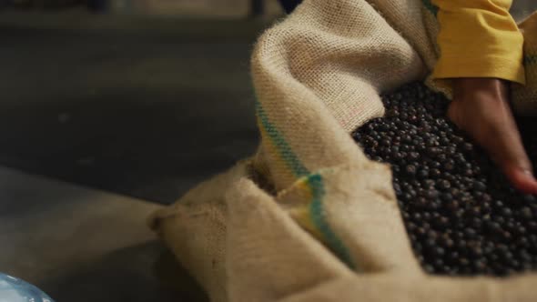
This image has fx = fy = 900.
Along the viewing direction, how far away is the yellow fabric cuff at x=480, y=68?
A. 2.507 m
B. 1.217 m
B
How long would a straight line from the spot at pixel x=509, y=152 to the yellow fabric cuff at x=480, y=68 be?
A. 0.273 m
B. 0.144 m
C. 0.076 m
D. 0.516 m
B
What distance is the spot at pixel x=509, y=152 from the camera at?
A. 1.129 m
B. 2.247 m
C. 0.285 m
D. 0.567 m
A
